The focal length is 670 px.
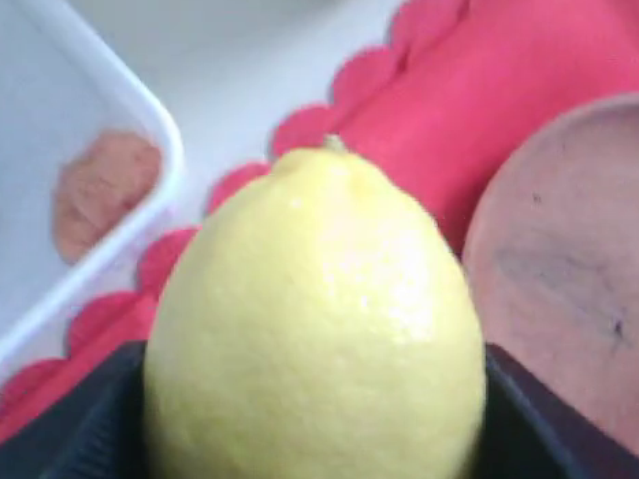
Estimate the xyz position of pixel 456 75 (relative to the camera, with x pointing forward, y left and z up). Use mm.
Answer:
(267, -54, 65)

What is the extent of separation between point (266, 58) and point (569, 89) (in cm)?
12.2

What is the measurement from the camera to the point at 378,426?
0.289 feet

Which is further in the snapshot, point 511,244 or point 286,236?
point 511,244

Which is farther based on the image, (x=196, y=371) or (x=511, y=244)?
(x=511, y=244)

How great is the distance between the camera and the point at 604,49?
272 mm

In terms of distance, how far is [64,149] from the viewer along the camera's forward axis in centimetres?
25.5

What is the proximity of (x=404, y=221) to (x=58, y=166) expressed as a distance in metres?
0.192

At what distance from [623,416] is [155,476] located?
0.218m

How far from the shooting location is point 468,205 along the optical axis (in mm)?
267

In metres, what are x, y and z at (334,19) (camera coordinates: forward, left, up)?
(0.267, -0.006, 0.088)

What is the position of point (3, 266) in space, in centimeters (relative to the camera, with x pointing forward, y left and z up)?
(25.3, 11.8, -1.0)

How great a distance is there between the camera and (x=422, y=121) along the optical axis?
10.44 inches

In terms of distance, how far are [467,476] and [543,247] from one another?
0.182 metres

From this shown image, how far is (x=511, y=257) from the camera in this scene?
263 millimetres

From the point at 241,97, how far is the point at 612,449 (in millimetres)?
208

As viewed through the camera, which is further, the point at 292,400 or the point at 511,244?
the point at 511,244

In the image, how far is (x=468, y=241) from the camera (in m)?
0.254

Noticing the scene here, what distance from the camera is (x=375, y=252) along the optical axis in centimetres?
9.4

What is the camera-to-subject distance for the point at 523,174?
10.17 inches

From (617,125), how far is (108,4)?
20.3 cm
